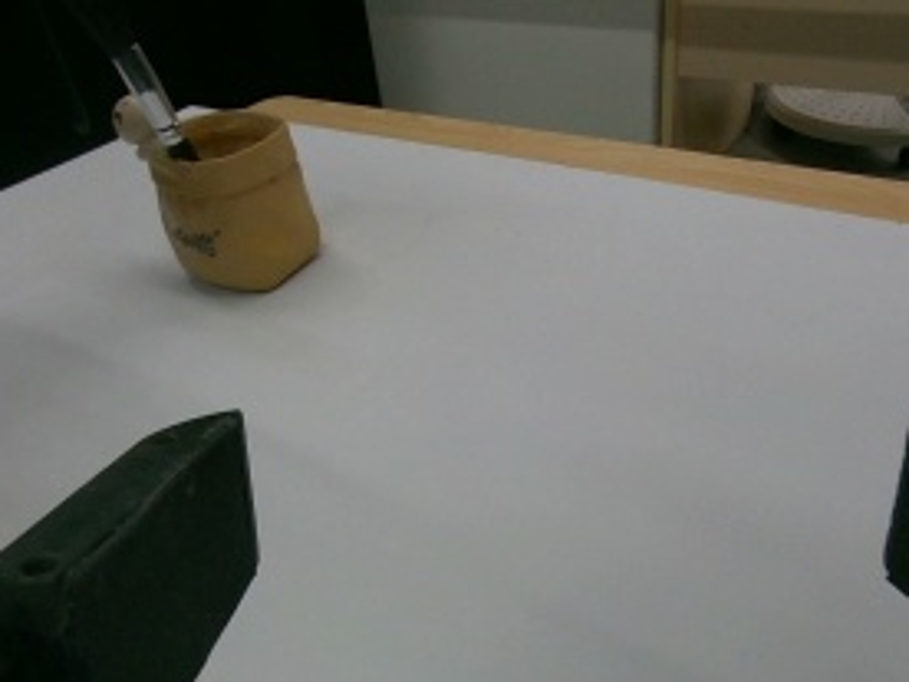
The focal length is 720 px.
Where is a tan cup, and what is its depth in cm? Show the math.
Position in the image: (232, 196)
Edge pixels: (163, 223), (305, 181)
Span in pixels = √((305 - 163)² + (223 - 181)²) = 148 px
Actual span ≈ 7.8 cm
Depth = focal length × actual span / span in pixels = 720 × 7.8 / 148 = 37.9 cm
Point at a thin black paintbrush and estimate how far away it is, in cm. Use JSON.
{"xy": [116, 37], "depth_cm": 31.8}
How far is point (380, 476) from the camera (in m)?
0.28
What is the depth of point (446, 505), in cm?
26.5
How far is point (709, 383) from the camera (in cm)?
30.1
